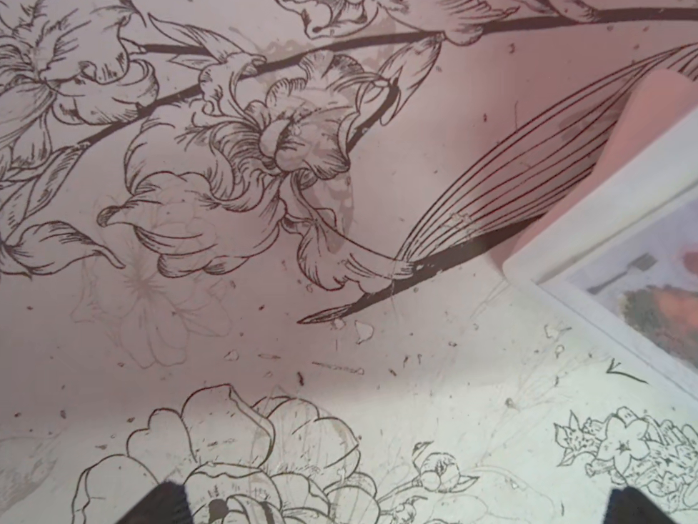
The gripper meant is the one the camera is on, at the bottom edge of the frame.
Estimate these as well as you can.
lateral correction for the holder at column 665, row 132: right
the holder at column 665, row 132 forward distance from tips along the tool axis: 0.04 m
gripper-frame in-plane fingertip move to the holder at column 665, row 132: right: 0.05 m, then up: 0.06 m
